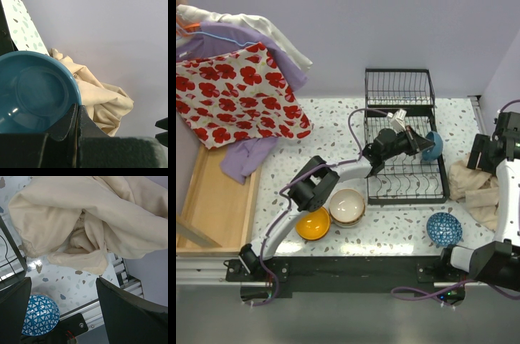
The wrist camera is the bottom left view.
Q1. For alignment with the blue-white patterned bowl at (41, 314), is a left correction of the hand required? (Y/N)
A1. Y

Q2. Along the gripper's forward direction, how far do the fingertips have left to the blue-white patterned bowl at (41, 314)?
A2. 5.1 centimeters

